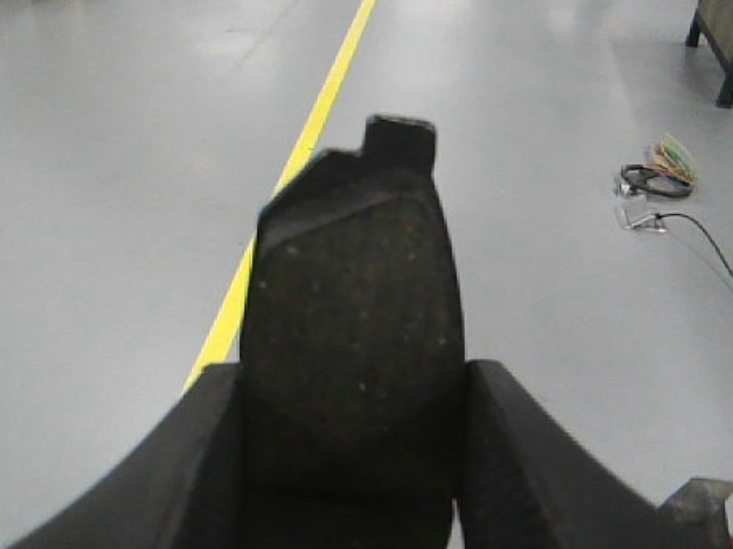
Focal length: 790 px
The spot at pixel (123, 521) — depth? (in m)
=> 0.08 m
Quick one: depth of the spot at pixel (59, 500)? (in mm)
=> 1323 mm
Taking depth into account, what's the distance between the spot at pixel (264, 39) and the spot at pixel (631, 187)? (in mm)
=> 1578 mm
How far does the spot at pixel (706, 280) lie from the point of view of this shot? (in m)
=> 1.98 m
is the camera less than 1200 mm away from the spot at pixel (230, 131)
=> nope
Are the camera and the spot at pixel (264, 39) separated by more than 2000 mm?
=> yep
